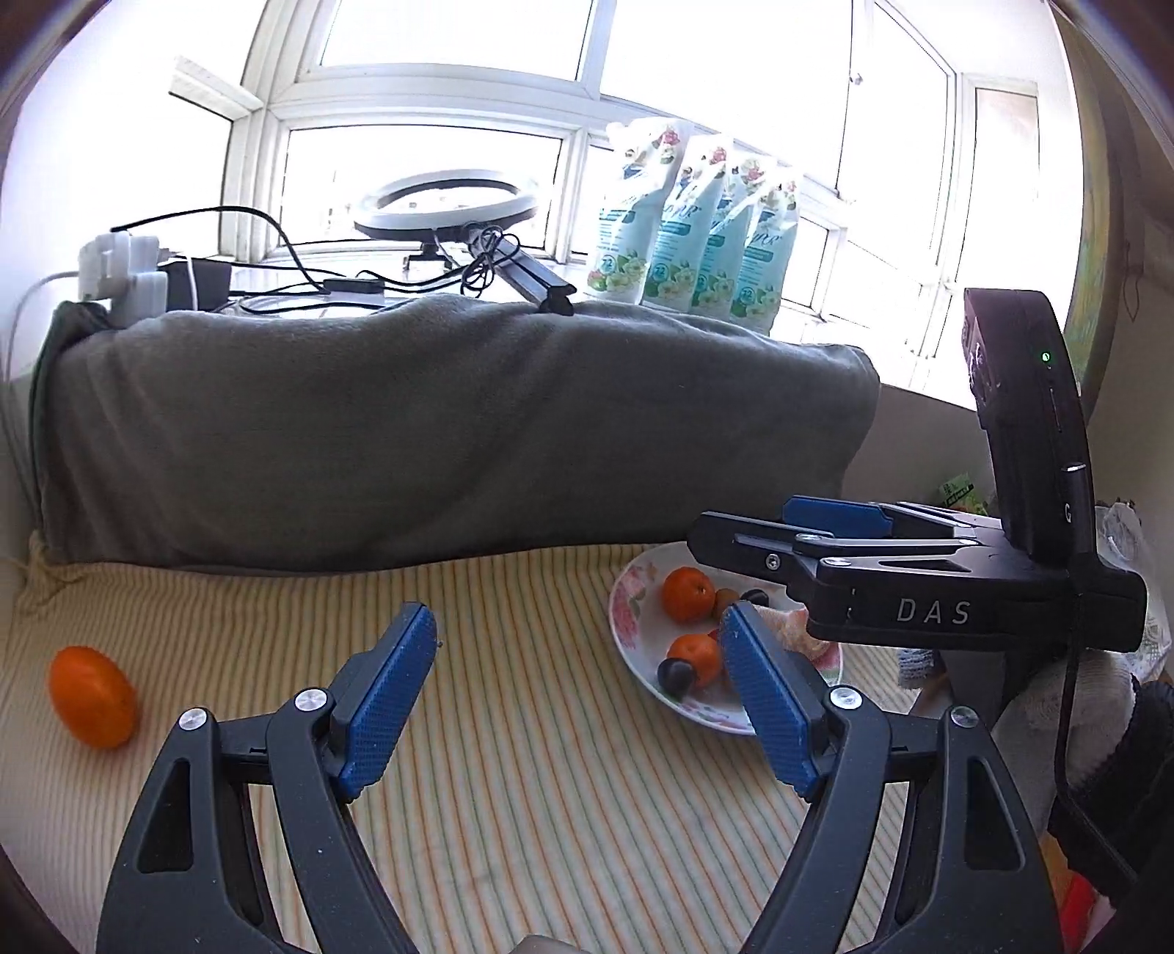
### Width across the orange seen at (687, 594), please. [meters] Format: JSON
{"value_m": 0.039}

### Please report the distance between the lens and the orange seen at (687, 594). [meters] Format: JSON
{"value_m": 0.305}

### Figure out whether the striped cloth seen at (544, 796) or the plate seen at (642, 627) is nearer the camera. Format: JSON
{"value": "striped cloth"}

